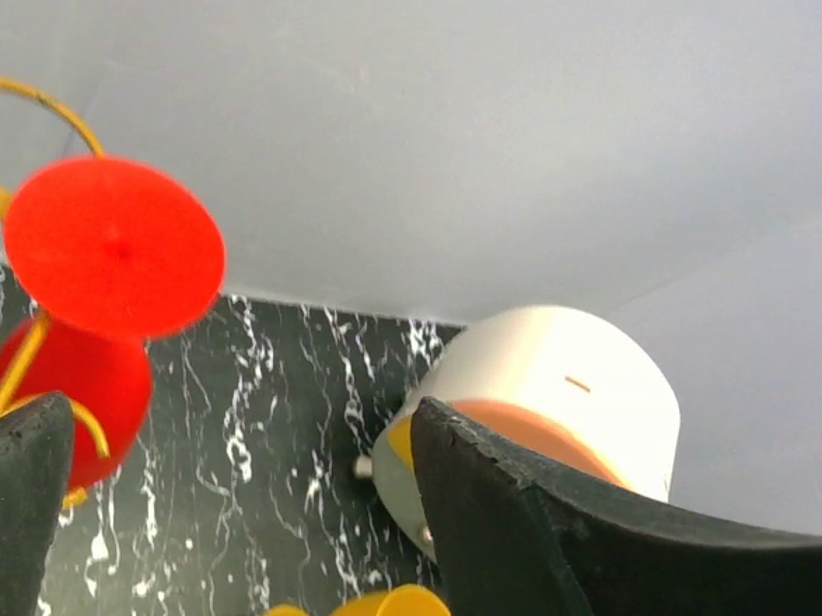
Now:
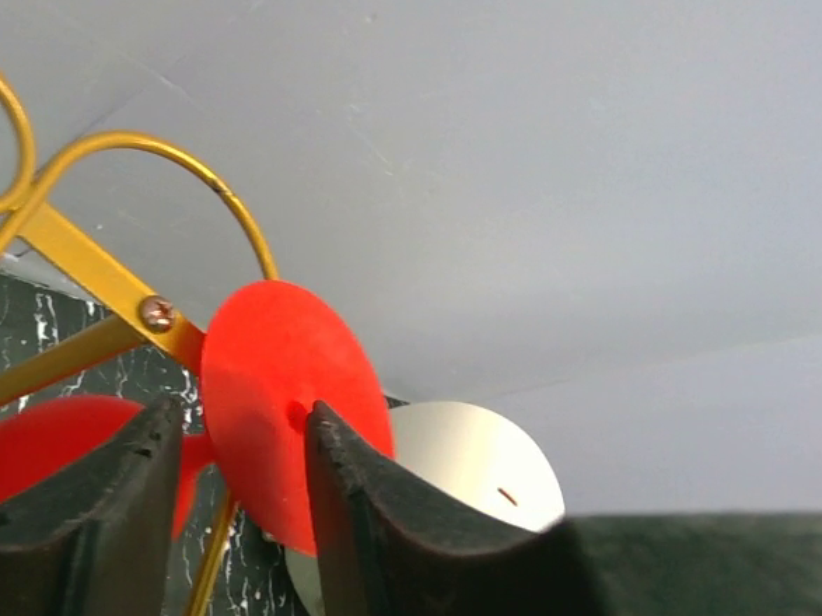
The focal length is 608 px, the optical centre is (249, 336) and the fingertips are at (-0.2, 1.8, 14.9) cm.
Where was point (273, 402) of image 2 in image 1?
[89, 246]
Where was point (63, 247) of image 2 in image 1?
out of view
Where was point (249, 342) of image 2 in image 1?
[58, 202]
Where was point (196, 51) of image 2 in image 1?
[125, 29]
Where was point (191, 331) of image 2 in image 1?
[11, 199]
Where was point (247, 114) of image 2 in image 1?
[194, 71]
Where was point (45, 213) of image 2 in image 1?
out of view
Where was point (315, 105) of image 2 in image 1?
[247, 43]
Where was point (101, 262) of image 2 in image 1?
out of view
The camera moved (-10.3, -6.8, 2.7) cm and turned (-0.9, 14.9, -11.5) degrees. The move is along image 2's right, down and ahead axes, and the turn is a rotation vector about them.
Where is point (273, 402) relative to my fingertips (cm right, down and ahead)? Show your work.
Match in image 1: (89, 246)
Lens distortion: small
Without the rotation = (89, 246) rotated by (0.9, -14.9, 11.5) degrees = (-71, 175)
Disparity in x = -71 − 273 = -344 px
Pixels from centre = -71 − 249 = -320 px
Depth = (focal length × move right − pixels from centre × move ahead) ÷ disparity = (608 × (-10.3) − (-320) × 2.7) ÷ (-344) = (-6262.4 − (-864)) ÷ (-344) = -5398.4 ÷ (-344) = 15.7 cm
Right of the camera = (x − centre x) × depth ÷ focal length = (273 − 249) × 15.7 ÷ 608 = 0.6 cm
Down from the camera = (y − centre y) × depth ÷ focal length = (402 − 336) × 15.7 ÷ 608 = 1.7 cm
Offset = (right, down, depth) − fingertips = (0.6, 1.7, 15.7) − (-0.2, 1.8, 14.9) = (0.8, -0.1, 0.8) cm
Between the fingers? maybe
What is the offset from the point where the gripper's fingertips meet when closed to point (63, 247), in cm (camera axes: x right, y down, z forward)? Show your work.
Match in image 1: out of view, so can't triangulate
Depth by eye ≈ 13.8 cm
Right of the camera = (x − centre x) × depth ÷ focal length = (63 − 249) × 13.8 ÷ 608 = -4.2 cm
Down from the camera = (y − centre y) × depth ÷ focal length = (247 − 336) × 13.8 ÷ 608 = -2.0 cm
Offset = (right, down, depth) − fingertips = (-4.2, -2.0, 13.8) − (-0.2, 1.8, 14.9) = (-4.0, -3.8, -1.1) cm
Between the fingers? no
